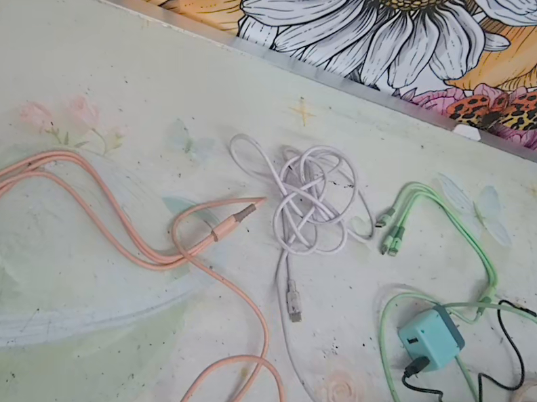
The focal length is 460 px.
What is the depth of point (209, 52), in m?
0.475
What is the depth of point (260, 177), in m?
0.432
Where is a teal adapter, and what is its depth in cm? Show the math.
Pixel: (432, 340)
Edge pixels: (408, 353), (455, 326)
Apparent span = √((455 - 408)² + (353 - 326)²) = 54 px
True span ≈ 4.9 cm
Depth = focal length · true span / apparent span = 460 · 4.9 / 54 = 41.7 cm
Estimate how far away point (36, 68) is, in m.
0.378
